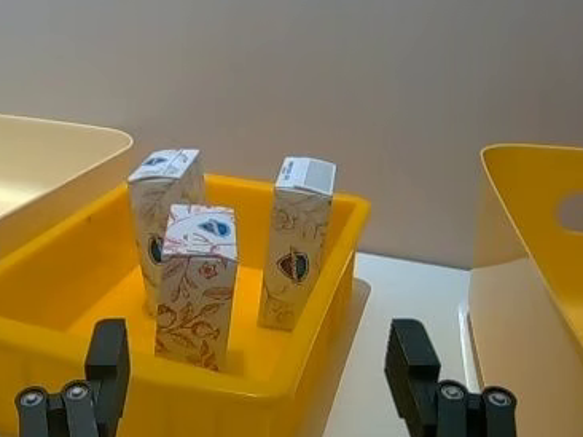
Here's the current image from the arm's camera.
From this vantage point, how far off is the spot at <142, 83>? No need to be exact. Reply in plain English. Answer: 21 inches.
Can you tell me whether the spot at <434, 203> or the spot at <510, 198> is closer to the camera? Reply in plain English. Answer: The spot at <510, 198> is nearer the lens.
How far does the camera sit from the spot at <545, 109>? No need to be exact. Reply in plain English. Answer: The spot at <545, 109> sits about 18 inches away.
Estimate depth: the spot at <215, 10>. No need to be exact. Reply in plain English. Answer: 20 inches from the camera.
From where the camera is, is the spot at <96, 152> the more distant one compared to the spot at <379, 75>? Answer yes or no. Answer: yes
